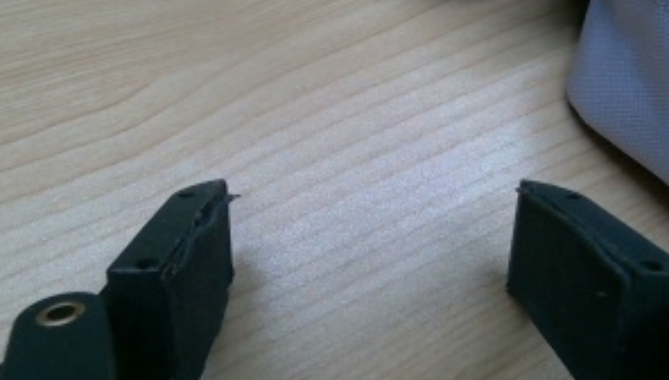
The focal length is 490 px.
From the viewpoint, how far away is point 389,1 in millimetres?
154

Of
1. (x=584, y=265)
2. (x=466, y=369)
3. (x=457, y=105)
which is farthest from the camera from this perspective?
(x=457, y=105)

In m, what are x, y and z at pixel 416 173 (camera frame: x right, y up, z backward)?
(0.020, 0.004, -0.123)

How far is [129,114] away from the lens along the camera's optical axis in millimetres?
131

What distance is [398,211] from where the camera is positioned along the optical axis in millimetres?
118

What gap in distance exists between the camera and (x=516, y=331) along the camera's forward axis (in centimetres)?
10.4

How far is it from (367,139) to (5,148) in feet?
0.308

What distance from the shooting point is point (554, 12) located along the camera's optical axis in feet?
0.501

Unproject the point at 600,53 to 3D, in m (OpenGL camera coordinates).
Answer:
(0.067, 0.035, -0.125)

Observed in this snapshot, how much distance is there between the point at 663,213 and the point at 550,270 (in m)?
0.060

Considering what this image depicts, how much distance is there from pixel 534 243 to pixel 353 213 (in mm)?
45

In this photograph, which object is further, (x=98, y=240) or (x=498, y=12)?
(x=498, y=12)

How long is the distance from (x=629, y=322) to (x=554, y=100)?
8.7 centimetres

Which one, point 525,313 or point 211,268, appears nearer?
point 211,268

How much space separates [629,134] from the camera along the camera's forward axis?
11.7 centimetres

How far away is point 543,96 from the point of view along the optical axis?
0.446 ft

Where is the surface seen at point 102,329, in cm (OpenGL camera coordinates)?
(-2.9, -1.7, -6.0)

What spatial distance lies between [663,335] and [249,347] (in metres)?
0.072

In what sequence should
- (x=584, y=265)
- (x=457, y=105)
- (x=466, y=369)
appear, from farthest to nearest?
(x=457, y=105), (x=466, y=369), (x=584, y=265)

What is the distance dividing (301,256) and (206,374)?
0.104 feet

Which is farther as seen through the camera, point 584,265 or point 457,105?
point 457,105

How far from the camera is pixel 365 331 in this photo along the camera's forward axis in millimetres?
103

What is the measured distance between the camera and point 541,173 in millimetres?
123
